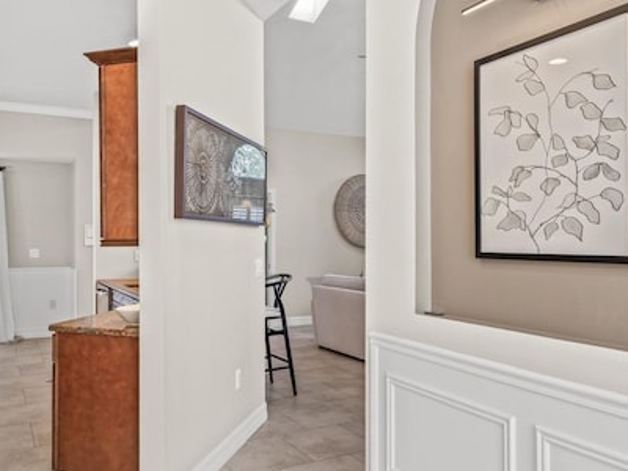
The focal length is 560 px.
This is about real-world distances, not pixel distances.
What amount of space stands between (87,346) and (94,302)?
3580mm

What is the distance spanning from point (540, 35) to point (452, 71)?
39cm

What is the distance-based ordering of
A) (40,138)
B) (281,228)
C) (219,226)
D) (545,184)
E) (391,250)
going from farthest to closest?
1. (281,228)
2. (40,138)
3. (219,226)
4. (391,250)
5. (545,184)

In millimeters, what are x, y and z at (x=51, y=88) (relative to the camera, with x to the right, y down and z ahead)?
(-2730, -1525, 5571)

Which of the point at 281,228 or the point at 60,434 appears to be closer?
the point at 60,434

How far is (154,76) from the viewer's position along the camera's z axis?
95.2 inches

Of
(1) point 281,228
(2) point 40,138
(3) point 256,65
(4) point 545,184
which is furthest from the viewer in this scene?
(1) point 281,228

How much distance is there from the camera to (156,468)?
2.41 metres

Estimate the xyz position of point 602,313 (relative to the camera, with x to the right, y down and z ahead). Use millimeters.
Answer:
(874, 238, 1814)

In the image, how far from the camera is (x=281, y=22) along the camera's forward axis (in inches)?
176

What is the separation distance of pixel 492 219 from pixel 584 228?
352 mm

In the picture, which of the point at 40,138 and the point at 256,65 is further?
the point at 40,138

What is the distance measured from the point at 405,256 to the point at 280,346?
4.10m

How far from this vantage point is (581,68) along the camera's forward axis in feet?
6.03

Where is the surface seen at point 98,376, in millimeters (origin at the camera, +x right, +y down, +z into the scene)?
(-1040, 677, 2613)

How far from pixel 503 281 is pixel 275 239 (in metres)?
5.86

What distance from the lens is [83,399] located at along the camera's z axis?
2631 mm

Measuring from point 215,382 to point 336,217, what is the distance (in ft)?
18.1

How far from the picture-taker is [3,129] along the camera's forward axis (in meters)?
6.13

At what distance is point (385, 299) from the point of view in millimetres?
2551

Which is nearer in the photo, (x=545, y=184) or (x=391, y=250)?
(x=545, y=184)

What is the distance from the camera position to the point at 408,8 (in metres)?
2.41

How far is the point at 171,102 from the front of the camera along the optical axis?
2.52 m
